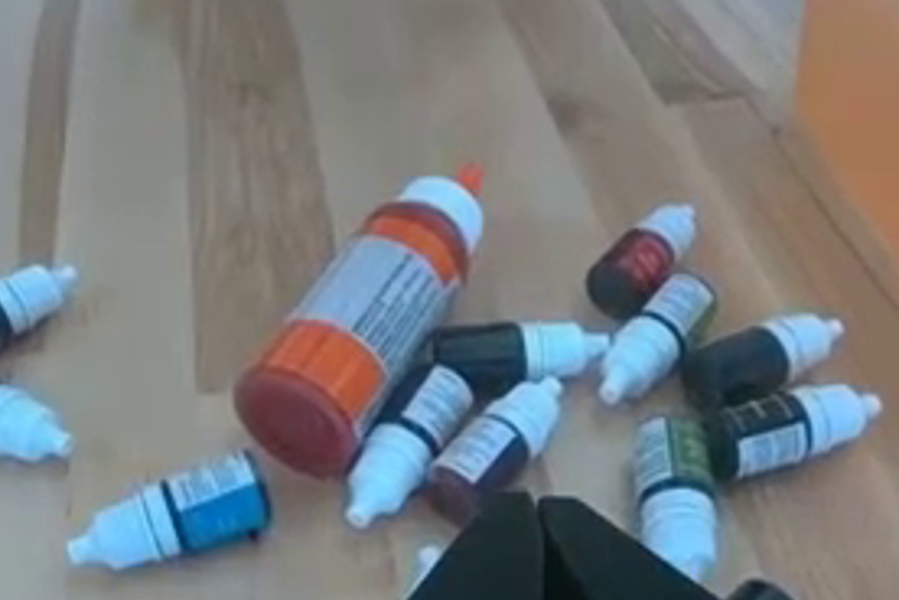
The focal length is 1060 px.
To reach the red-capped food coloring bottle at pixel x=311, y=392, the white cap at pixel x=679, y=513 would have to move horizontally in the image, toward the left.
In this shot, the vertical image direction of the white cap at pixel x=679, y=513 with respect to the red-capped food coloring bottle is down.
